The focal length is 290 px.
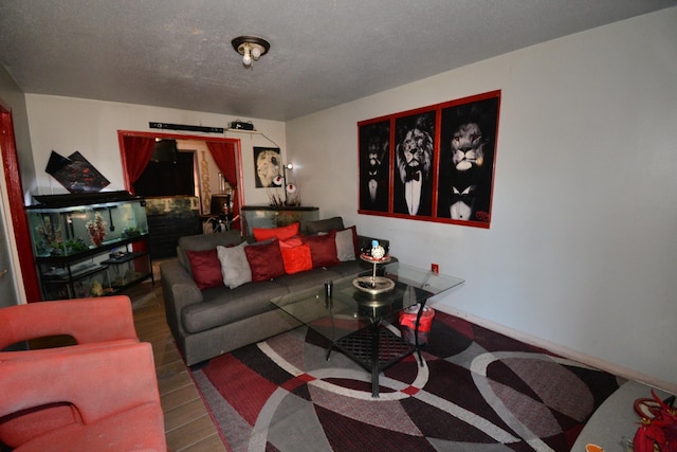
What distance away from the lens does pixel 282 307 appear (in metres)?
2.37

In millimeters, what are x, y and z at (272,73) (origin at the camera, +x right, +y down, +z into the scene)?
(-673, -1551, 2959)

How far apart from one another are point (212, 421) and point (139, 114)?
4174 mm

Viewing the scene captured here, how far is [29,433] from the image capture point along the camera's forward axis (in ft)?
3.92

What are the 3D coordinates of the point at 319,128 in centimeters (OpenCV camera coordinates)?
(-30, -159, 473)

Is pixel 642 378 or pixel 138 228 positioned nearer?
pixel 642 378

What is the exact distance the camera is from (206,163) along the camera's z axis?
7.29m

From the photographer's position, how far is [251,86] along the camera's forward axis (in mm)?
3357

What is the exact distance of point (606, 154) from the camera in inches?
86.3

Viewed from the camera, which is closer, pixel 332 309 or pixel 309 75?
pixel 332 309

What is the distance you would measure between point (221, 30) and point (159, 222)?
4.57m

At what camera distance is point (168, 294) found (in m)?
2.61

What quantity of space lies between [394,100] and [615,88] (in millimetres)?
2047

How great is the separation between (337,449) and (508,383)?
4.48 ft

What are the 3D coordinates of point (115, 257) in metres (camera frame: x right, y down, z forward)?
(-3.01, 0.43, 3.92)

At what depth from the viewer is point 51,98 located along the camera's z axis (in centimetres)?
355

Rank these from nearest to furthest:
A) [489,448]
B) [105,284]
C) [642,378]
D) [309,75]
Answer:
[489,448], [642,378], [309,75], [105,284]

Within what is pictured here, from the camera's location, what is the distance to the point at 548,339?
2.61m

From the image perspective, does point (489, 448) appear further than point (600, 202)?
No

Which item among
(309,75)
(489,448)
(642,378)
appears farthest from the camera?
(309,75)

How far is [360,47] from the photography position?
2385 millimetres

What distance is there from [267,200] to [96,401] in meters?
4.62

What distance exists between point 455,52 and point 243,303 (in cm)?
289
